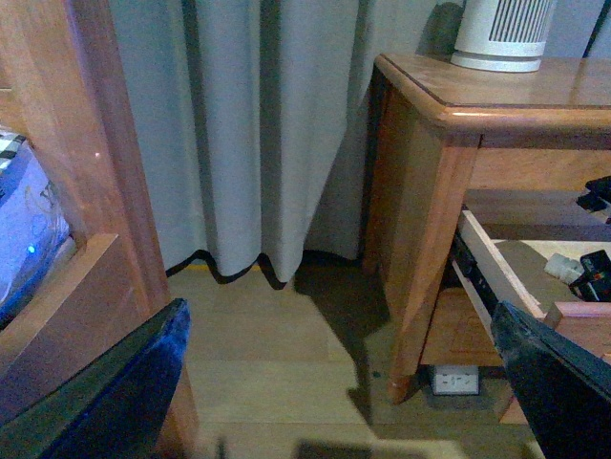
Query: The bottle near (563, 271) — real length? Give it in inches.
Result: 1.4 in.
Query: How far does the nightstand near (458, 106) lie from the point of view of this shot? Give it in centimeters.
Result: 37.4 cm.
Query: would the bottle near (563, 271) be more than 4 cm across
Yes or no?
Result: No.
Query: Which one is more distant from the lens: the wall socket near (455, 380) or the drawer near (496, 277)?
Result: The wall socket.
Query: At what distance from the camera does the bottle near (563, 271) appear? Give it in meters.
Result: 0.395 m.
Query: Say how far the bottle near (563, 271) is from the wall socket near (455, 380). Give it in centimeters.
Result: 33.1 cm.
